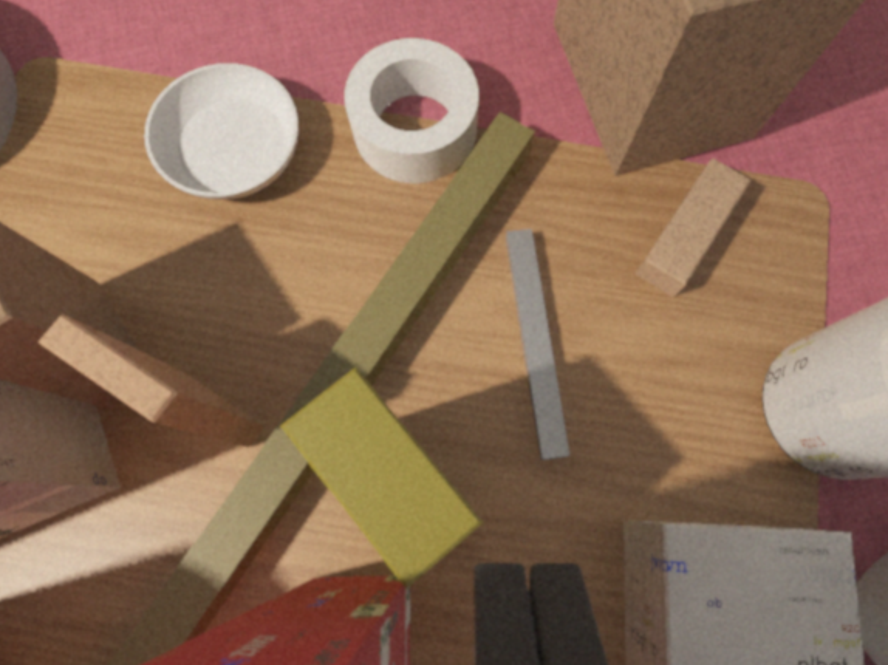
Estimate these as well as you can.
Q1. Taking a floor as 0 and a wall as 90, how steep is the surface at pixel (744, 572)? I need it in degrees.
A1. about 0 deg

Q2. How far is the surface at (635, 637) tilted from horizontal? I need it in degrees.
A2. about 90 deg

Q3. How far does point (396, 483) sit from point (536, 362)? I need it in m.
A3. about 0.094 m

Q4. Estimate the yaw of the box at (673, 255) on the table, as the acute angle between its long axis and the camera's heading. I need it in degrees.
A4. about 39 deg

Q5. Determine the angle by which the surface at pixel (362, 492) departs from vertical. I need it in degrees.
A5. about 90 deg

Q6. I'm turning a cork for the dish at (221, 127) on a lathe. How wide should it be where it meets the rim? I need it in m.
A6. about 0.055 m

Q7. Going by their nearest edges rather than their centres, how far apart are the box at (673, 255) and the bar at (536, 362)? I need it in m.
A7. about 0.038 m

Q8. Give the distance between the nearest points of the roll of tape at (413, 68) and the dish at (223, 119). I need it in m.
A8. about 0.020 m

